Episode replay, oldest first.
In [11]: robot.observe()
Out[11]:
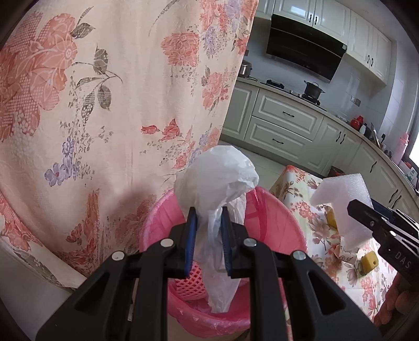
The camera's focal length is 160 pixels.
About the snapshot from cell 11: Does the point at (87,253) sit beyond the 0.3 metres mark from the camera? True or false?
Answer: False.
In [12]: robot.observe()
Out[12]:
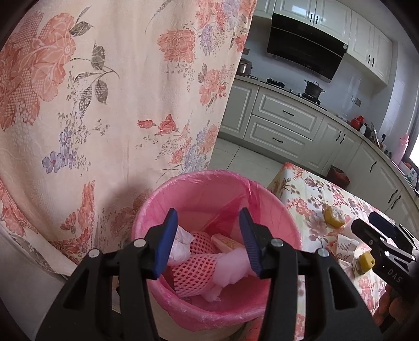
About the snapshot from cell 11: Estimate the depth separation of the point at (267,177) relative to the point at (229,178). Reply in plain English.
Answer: Roughly 1.373 metres.
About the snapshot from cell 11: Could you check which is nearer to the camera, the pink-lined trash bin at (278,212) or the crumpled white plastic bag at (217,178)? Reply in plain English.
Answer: The crumpled white plastic bag is closer to the camera.
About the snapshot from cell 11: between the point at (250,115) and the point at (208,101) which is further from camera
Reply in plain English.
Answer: The point at (250,115), I'd say.
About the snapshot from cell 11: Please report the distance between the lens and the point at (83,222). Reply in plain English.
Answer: 0.130 metres or so.
